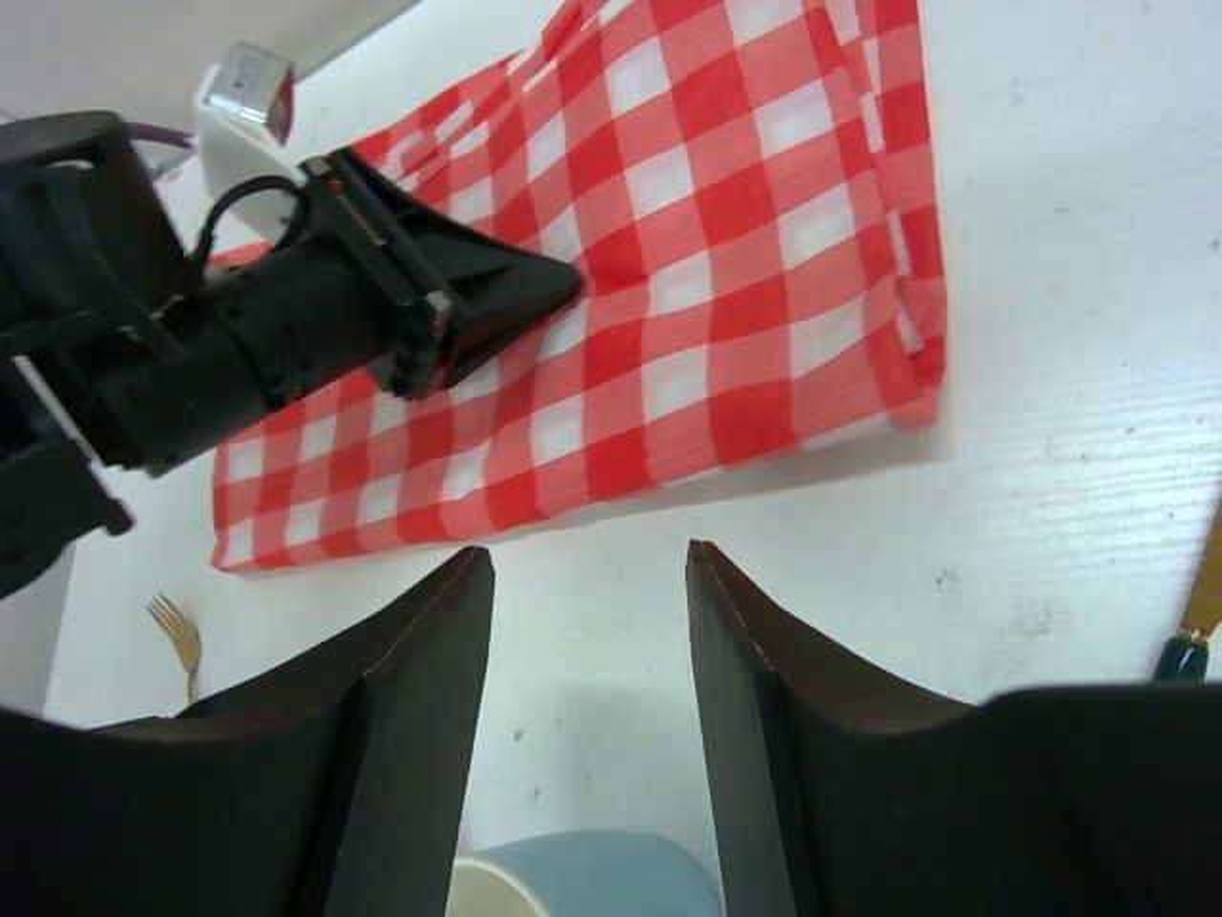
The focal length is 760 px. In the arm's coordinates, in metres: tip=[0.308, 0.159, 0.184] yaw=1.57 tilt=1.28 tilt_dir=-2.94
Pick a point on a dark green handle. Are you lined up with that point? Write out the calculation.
Dark green handle: pixel (1186, 658)
Where the gripper would land if lowered vertically: (852, 636)
Error right in the image ≈ 0.097 m
Error up in the image ≈ -0.015 m
Image right, in the arm's axes = (cos(yaw), sin(yaw)) = (cos(1.57), sin(1.57)) = (0.001, 1.000)
Image up, in the arm's axes = (-sin(yaw), cos(yaw)) = (-1.000, 0.001)
Move = error right × image right + error up × image up = 0.097 × (0.001, 1.000) + (-0.015) × (-1.000, 0.001) = (0.015, 0.097) m
Goal = tip + move = (0.308, 0.159) + (0.015, 0.097) = (0.323, 0.256) m
Length of the move = √(0.015² + 0.097²) = 0.098 m
Lined up (within 0.02 m)? 0.098 ≥ 0.02, so no
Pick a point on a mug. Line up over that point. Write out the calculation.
Mug: pixel (575, 874)
Where the gripper would land if lowered vertically: (852, 636)
Error right in the image ≈ -0.068 m
Error up in the image ≈ -0.072 m
Image right, in the arm's axes = (cos(yaw), sin(yaw)) = (cos(1.57), sin(1.57)) = (0.001, 1.000)
Image up, in the arm's axes = (-sin(yaw), cos(yaw)) = (-1.000, 0.001)
Move = error right × image right + error up × image up = -0.068 × (0.001, 1.000) + (-0.072) × (-1.000, 0.001) = (0.072, -0.068) m
Goal = tip + move = (0.308, 0.159) + (0.072, -0.068) = (0.380, 0.091) m
Length of the move = √(0.072² + (-0.068)²) = 0.099 m
Lined up to begin with (within 0.02 m)? 0.099 ≥ 0.02, so no
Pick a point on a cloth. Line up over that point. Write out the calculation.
Cloth: pixel (722, 157)
Where the gripper would land if lowered vertically: (852, 636)
Error right in the image ≈ -0.024 m
Error up in the image ≈ 0.208 m
Image right, in the arm's axes = (cos(yaw), sin(yaw)) = (cos(1.57), sin(1.57)) = (0.001, 1.000)
Image up, in the arm's axes = (-sin(yaw), cos(yaw)) = (-1.000, 0.001)
Move = error right × image right + error up × image up = -0.024 × (0.001, 1.000) + 0.208 × (-1.000, 0.001) = (-0.208, -0.024) m
Goal = tip + move = (0.308, 0.159) + (-0.208, -0.024) = (0.100, 0.135) m
Length of the move = √((-0.208)² + (-0.024)²) = 0.209 m
Lined up to begin with (within 0.02 m)? 0.209 ≥ 0.02, so no
